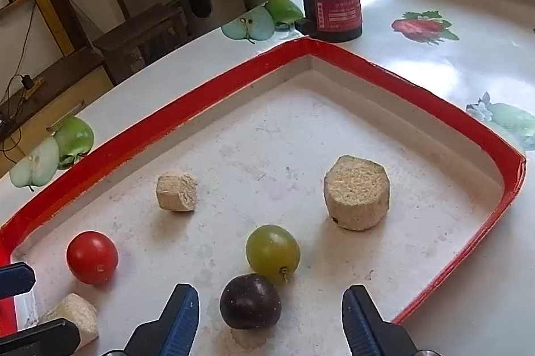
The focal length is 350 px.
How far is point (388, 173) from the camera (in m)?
0.201
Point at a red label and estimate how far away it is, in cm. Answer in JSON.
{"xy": [336, 15], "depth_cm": 29.3}
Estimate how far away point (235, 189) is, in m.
0.216
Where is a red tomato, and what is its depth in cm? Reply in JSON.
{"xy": [93, 258], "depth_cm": 17.6}
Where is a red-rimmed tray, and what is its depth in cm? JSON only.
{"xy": [433, 148], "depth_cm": 20.5}
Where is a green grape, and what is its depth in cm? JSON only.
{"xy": [273, 251], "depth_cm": 16.1}
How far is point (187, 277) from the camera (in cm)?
18.5
